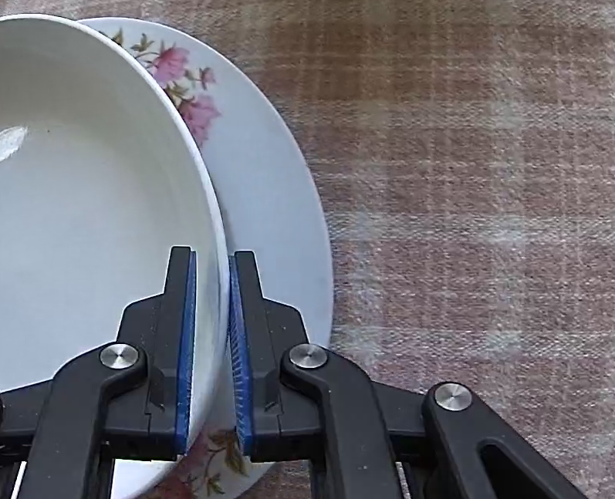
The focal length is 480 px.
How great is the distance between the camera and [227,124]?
14.4 centimetres

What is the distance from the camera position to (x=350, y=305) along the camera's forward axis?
16.2 cm

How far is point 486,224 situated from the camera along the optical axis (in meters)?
0.154

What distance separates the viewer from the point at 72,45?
0.424 ft

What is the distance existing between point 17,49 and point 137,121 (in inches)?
2.33

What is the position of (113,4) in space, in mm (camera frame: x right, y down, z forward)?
(-86, -110, 181)

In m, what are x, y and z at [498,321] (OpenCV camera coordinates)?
(0.065, 0.027, 0.153)

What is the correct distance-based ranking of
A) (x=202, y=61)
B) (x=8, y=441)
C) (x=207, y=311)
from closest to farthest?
(x=8, y=441) < (x=207, y=311) < (x=202, y=61)

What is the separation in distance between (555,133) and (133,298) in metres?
0.156

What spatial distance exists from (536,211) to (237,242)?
101mm

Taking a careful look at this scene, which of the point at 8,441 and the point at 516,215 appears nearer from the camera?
the point at 8,441

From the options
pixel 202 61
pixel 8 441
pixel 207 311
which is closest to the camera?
pixel 8 441

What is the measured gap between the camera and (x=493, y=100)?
0.501 ft

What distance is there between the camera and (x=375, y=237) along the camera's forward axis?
16.1cm

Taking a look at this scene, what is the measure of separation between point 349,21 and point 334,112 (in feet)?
0.117

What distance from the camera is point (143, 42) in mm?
149

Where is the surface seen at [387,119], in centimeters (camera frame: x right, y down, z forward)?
(2.9, -4.4, 16.0)

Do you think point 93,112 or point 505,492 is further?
point 93,112

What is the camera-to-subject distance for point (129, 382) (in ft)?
0.249

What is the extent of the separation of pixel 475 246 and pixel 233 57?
11.4 centimetres

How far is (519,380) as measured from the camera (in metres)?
0.151

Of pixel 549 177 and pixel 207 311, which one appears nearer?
pixel 207 311
